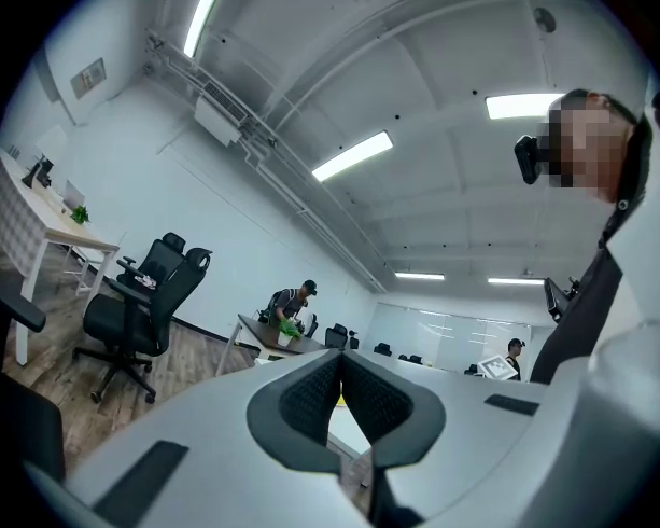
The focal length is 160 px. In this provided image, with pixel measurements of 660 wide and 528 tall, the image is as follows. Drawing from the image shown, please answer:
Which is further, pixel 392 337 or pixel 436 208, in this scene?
pixel 392 337

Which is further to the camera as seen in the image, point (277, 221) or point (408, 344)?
point (408, 344)

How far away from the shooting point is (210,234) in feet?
7.942

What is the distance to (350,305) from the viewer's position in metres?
4.831

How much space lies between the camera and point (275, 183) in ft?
9.109

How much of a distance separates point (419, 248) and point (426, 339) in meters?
2.556

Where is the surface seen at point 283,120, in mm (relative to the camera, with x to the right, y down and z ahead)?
(-804, -2408, 2178)

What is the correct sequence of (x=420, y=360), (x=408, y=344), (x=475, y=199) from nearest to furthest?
1. (x=475, y=199)
2. (x=420, y=360)
3. (x=408, y=344)

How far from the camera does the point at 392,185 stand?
9.763 ft

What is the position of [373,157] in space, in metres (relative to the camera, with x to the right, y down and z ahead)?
(0.757, -1.933, 2.589)

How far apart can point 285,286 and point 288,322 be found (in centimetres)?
224.8

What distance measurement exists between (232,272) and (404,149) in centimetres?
360.6

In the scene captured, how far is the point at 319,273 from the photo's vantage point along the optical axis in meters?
4.056

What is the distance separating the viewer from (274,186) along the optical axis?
2.799 meters

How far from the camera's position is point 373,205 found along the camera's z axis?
3698 mm

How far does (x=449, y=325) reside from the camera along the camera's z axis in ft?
11.456

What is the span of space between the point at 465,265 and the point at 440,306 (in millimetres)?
1345
